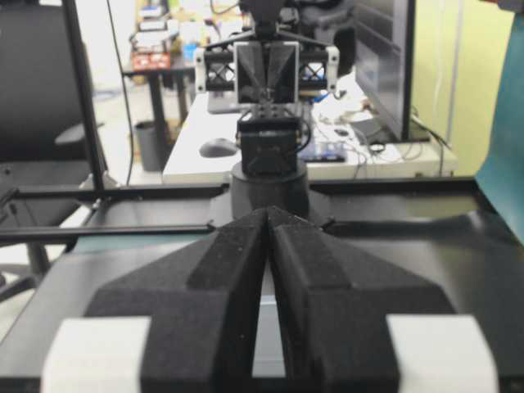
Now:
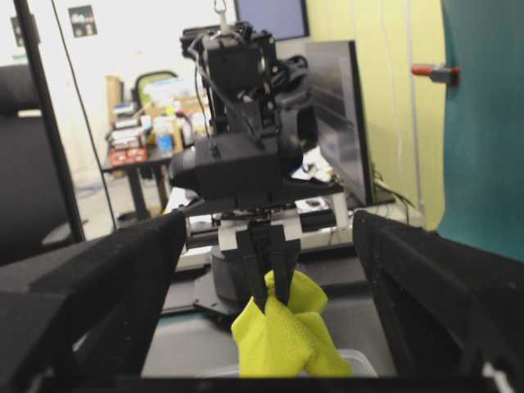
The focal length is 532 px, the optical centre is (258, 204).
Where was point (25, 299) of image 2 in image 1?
on the gripper
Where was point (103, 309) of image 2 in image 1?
on the gripper
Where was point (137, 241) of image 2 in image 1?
on the gripper
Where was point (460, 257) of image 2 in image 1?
on the gripper
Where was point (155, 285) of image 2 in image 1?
on the gripper
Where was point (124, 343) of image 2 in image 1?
on the gripper
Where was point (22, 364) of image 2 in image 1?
on the gripper
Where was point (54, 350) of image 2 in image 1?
on the gripper
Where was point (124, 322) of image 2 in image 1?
on the gripper
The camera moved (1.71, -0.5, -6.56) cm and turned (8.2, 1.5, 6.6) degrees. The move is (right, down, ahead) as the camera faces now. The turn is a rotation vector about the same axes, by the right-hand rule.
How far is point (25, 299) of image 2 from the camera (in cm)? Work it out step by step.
Match in image 1: it moves with the camera, so can't triangulate
Depth by eye ≈ 8.3 cm
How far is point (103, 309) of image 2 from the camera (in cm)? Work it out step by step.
Match in image 1: it moves with the camera, so can't triangulate
Depth by eye ≈ 9.9 cm
